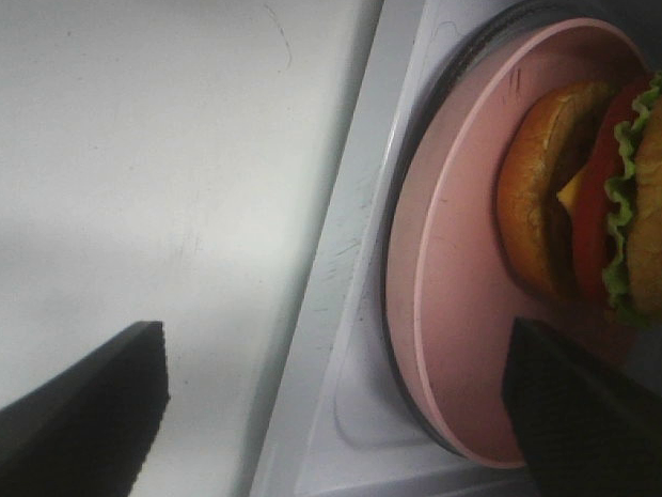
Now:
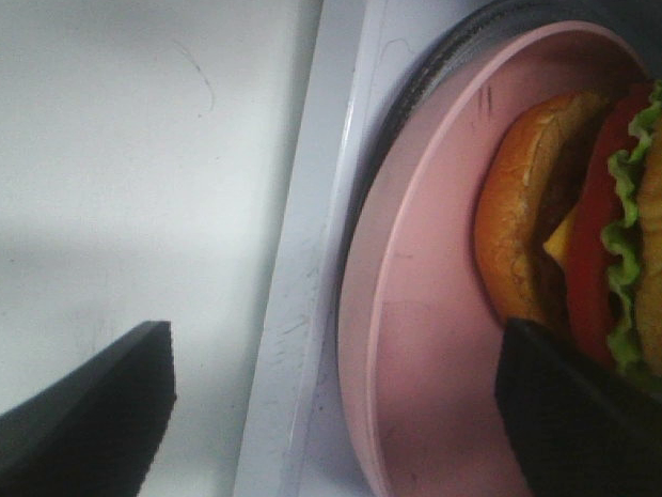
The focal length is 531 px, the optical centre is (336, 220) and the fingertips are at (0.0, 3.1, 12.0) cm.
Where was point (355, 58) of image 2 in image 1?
[414, 32]
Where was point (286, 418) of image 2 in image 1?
[334, 320]
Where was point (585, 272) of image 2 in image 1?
[589, 215]
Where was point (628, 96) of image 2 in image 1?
[632, 83]
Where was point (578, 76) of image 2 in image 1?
[591, 67]
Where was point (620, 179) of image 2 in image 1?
[623, 142]
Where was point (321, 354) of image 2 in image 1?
[368, 273]
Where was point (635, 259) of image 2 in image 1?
[630, 206]
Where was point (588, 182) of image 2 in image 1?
[597, 145]
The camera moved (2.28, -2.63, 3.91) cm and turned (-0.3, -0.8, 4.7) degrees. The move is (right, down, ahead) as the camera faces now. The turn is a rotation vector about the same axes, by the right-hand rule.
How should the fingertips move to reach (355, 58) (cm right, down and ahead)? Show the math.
Match in image 1: (414, 32)
Lens distortion: small
Corrected for the turn = (414, 32) rotated by (0.3, 0.8, -4.7) degrees = (406, 22)
Parallax in x = 406 - 355 = 51 px
Pixels from centre = 406 - 336 = 70 px
Depth = (focal length * move right - pixels from centre * move ahead) / parallax = (531 * 2.28 - 70 * 3.91) / 51 = (1210.68 - 273.7) / 51 = 936.98 / 51 = 18.4 cm
Right of the camera = (x - centre x) * depth / focal length = (355 - 336) * 18.4 / 531 = 0.7 cm
Down from the camera = (y - centre y) * depth / focal length = (58 - 220) * 18.4 / 531 = -5.6 cm
From the fingertips = (right, down, depth) - fingertips = (0.7, -5.6, 18.4) - (0.0, 3.1, 12.0) = (0.7, -8.7, 6.4) cm
Is that point where the fingertips would close? no
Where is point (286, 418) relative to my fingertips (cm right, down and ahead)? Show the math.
Match in image 1: (334, 320)
Lens distortion: small
Corrected for the turn = (334, 320) rotated by (0.3, 0.8, -4.7) degrees = (349, 317)
Parallax in y = 317 - 418 = -101 px
Pixels from centre = 317 - 220 = 97 px
Depth = (focal length * move down - pixels from centre * move ahead) / parallax = (531 * (-2.63) - 97 * 3.91) / (-101) = (-1396.53 - 379.27) / (-101) = -1775.8 / (-101) = 17.6 cm
Right of the camera = (x - centre x) * depth / focal length = (286 - 336) * 17.6 / 531 = -1.7 cm
Down from the camera = (y - centre y) * depth / focal length = (418 - 220) * 17.6 / 531 = 6.6 cm
From the fingertips = (right, down, depth) - fingertips = (-1.7, 6.6, 17.6) - (0.0, 3.1, 12.0) = (-1.7, 3.5, 5.6) cm
Is that point where the fingertips would close? no
